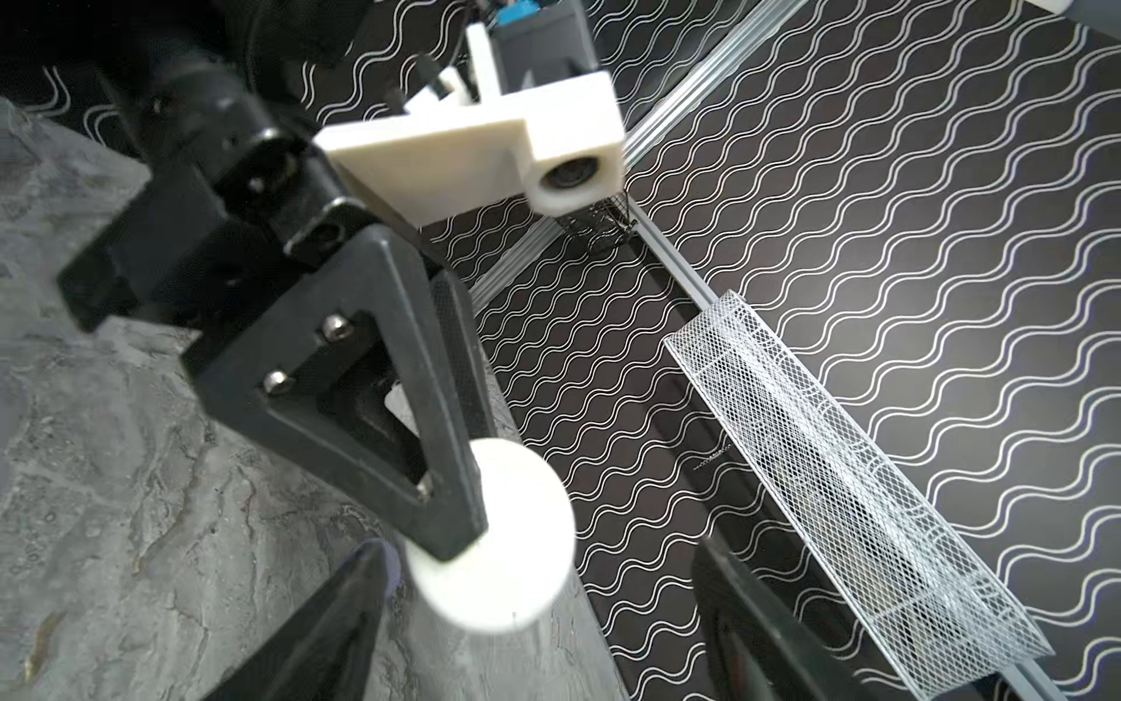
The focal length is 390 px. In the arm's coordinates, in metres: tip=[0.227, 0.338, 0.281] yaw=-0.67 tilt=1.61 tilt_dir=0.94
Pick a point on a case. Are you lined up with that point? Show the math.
Case: pixel (504, 547)
Where the gripper would land if lowered vertically: (483, 600)
Error right in the image: about -0.002 m
Error up in the image: about 0.009 m
Image right, in the arm's axes = (cos(yaw), sin(yaw)) = (cos(-0.67), sin(-0.67)) = (0.784, -0.621)
Image up, in the arm's axes = (-sin(yaw), cos(yaw)) = (0.621, 0.784)
Move = error right * image right + error up * image up = -0.002 * (0.784, -0.621) + 0.009 * (0.621, 0.784) = (0.004, 0.008) m
Goal = tip + move = (0.227, 0.338) + (0.004, 0.008) = (0.231, 0.346) m
Distance to move = sqrt(0.004^2 + 0.008^2) = 0.009 m
Lined up (within 0.02 m)? 0.009 < 0.02, so yes
